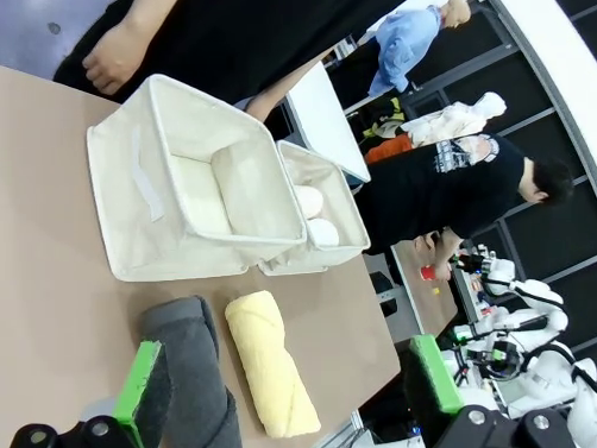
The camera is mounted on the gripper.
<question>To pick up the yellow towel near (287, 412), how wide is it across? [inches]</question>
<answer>Best guess: 2.7 inches.</answer>
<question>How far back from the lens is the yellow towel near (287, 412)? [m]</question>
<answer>About 0.563 metres.</answer>
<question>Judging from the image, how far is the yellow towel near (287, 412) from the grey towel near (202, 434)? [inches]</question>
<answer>Roughly 6.9 inches.</answer>
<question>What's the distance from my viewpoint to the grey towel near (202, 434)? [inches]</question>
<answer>16.4 inches from the camera.</answer>
